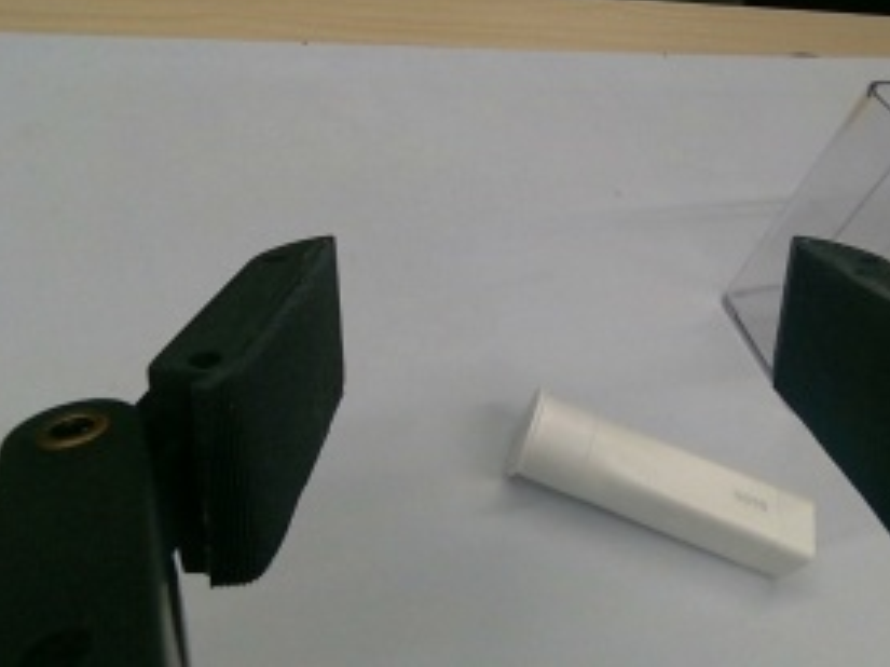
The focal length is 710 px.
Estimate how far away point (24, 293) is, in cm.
21.4
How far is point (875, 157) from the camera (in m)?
0.21
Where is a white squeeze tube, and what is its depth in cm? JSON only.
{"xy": [587, 458], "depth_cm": 19.7}
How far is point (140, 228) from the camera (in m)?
0.24
